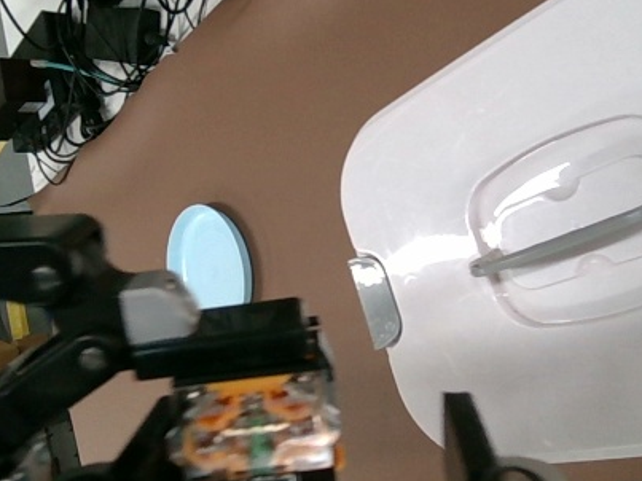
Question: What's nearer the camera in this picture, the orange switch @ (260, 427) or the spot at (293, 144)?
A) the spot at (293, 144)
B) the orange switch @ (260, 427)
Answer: B

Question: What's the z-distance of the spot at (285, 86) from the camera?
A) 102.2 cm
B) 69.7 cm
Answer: B

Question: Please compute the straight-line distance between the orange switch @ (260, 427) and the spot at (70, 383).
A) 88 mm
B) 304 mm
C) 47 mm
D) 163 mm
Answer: C

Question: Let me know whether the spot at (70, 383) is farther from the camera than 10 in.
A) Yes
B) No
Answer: B

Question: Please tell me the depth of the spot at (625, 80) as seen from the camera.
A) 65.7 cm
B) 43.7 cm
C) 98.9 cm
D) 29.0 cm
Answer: D

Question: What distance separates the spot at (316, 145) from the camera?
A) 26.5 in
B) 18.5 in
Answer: A

